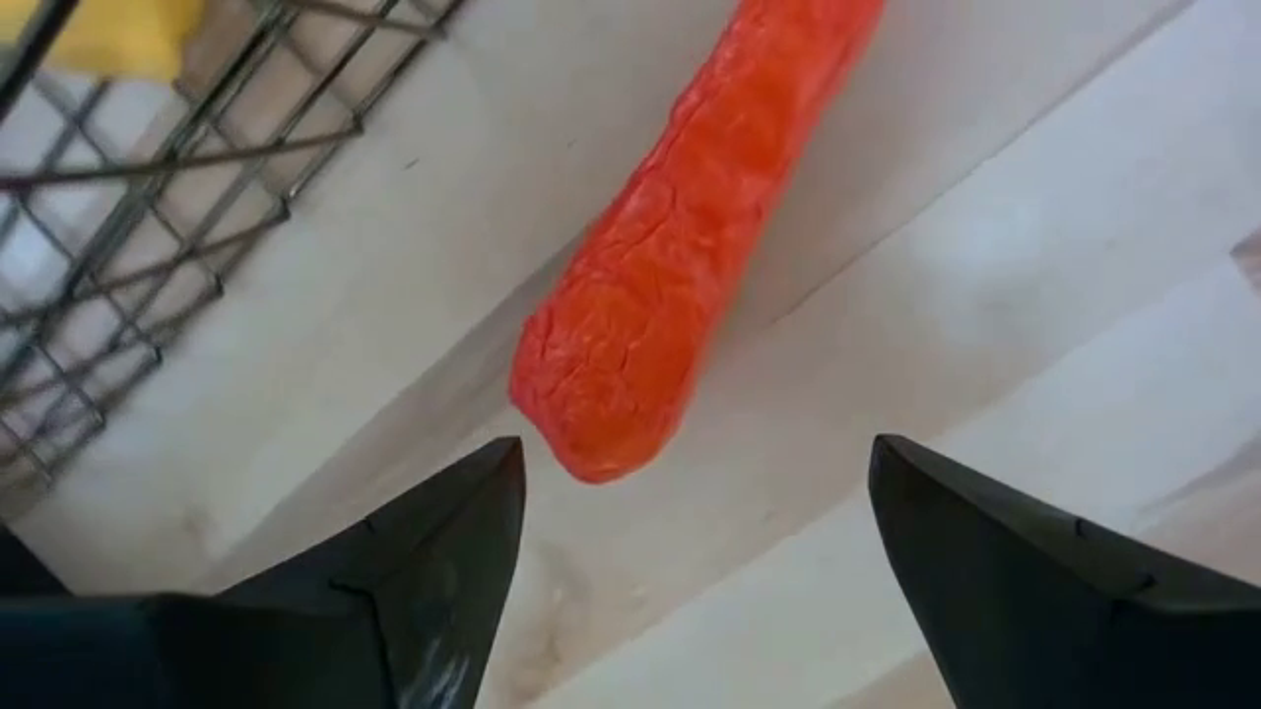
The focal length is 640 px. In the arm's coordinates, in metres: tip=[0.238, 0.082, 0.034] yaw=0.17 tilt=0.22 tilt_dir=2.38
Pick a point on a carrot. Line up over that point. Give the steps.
Carrot: at (678, 249)
Where the gripper would land: (708, 404)
Error right in the image ≈ -0.005 m
Error up in the image ≈ 0.036 m
Image right, in the arm's axes = (cos(yaw), sin(yaw)) = (cos(0.17), sin(0.17)) = (0.986, 0.169)
Image up, in the arm's axes = (-sin(yaw), cos(yaw)) = (-0.169, 0.986)
Move = error right * image right + error up * image up = -0.005 * (0.986, 0.169) + 0.036 * (-0.169, 0.986) = (-0.011, 0.035) m
Goal = tip + move = (0.238, 0.082) + (-0.011, 0.035) = (0.227, 0.117) m
Length of the move = sqrt((-0.011)^2 + 0.035^2) = 0.037 m
Already lined up (within 0.02 m)? 0.037 >= 0.02, so no
